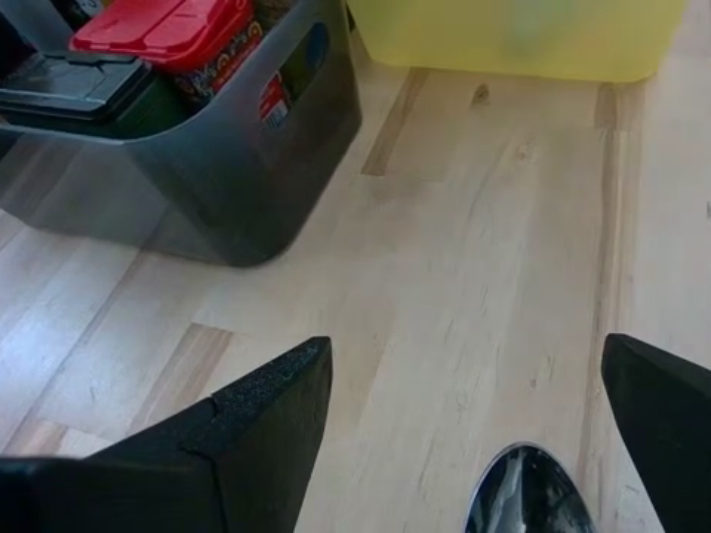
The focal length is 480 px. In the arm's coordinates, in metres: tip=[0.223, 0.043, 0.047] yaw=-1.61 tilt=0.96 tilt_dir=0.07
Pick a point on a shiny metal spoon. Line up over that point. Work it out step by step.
Shiny metal spoon: at (528, 501)
Spot straight below the gripper: (483, 435)
Offset right in the picture: about 0.012 m
Offset up in the picture: about -0.025 m
Picture right, in the arm's axes = (cos(yaw), sin(yaw)) = (cos(-1.61), sin(-1.61)) = (-0.039, -0.999)
Picture up, in the arm's axes = (-sin(yaw), cos(yaw)) = (0.999, -0.039)
Move = offset right * picture right + offset up * picture up = 0.012 * (-0.039, -0.999) + (-0.025) * (0.999, -0.039) = (-0.025, -0.011) m
Goal = tip + move = (0.223, 0.043) + (-0.025, -0.011) = (0.198, 0.032) m
Distance to move = sqrt((-0.025)^2 + (-0.011)^2) = 0.027 m
Lined up already (within 0.02 m)? 0.027 >= 0.02, so no
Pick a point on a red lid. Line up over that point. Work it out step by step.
Red lid: at (175, 31)
Spot straight below the gripper: (483, 435)
Offset right in the picture: about -0.100 m
Offset up in the picture: about 0.124 m
Picture right, in the arm's axes = (cos(yaw), sin(yaw)) = (cos(-1.61), sin(-1.61)) = (-0.039, -0.999)
Picture up, in the arm's axes = (-sin(yaw), cos(yaw)) = (0.999, -0.039)
Move = offset right * picture right + offset up * picture up = -0.100 * (-0.039, -0.999) + 0.124 * (0.999, -0.039) = (0.128, 0.095) m
Goal = tip + move = (0.223, 0.043) + (0.128, 0.095) = (0.351, 0.138) m
Distance to move = sqrt(0.128^2 + 0.095^2) = 0.159 m
Lined up already (within 0.02 m)? 0.159 >= 0.02, so no
